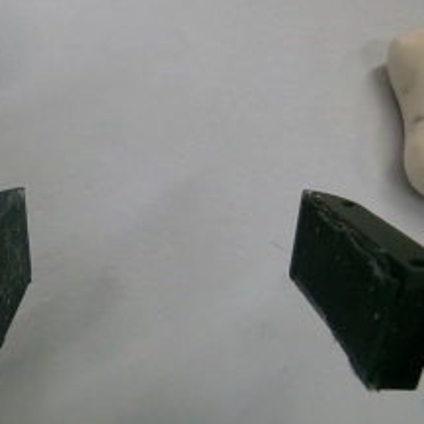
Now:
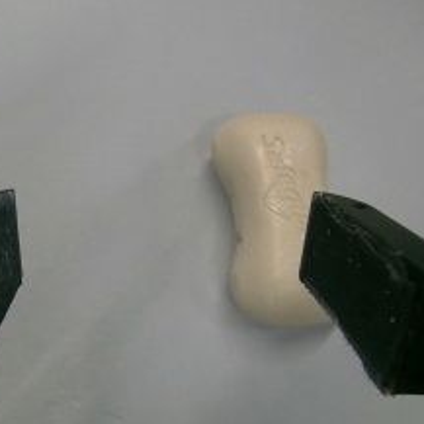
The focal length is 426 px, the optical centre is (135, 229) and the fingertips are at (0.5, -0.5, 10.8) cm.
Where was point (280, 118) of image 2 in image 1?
out of view
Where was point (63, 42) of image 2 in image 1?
out of view
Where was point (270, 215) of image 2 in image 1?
out of view
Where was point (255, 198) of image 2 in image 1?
out of view
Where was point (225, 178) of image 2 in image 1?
[402, 74]
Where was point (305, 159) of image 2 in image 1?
out of view
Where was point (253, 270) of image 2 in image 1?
out of view
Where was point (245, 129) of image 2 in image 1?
out of view
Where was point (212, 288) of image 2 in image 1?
[374, 167]
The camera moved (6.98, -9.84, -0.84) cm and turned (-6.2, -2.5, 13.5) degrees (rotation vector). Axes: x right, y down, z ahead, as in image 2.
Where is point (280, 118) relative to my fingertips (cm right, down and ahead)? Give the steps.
In image 1: out of view, so can't triangulate
Depth by eye ≈ 18.3 cm
Right of the camera = (x − centre x) × depth ÷ focal length = (280 − 135) × 18.3 ÷ 426 = 6.2 cm
Down from the camera = (y − centre y) × depth ÷ focal length = (118 − 229) × 18.3 ÷ 426 = -4.8 cm
From the fingertips = (right, down, depth) − fingertips = (6.2, -4.8, 18.3) − (0.5, -0.5, 10.8) = (5.7, -4.3, 7.5) cm
Is that point where the fingertips would close? no
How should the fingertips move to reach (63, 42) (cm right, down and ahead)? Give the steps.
In image 1: out of view, so can't triangulate
Depth by eye ≈ 22.6 cm
Right of the camera = (x − centre x) × depth ÷ focal length = (63 − 135) × 22.6 ÷ 426 = -3.8 cm
Down from the camera = (y − centre y) × depth ÷ focal length = (42 − 229) × 22.6 ÷ 426 = -9.9 cm
From the fingertips = (right, down, depth) − fingertips = (-3.8, -9.9, 22.6) − (0.5, -0.5, 10.8) = (-4.3, -9.4, 11.8) cm
Is that point where the fingertips would close? no
